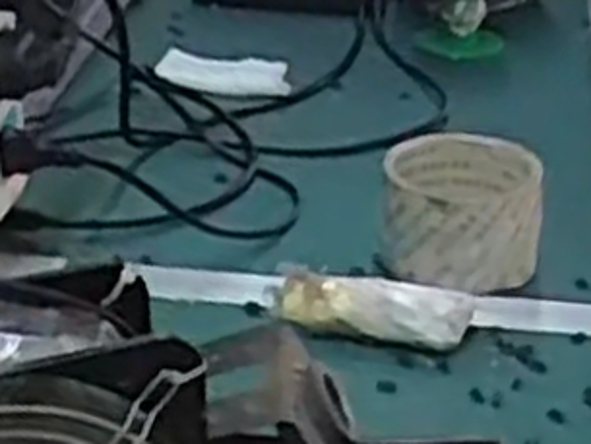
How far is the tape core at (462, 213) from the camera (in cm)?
72.9
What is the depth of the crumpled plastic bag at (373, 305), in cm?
67.0
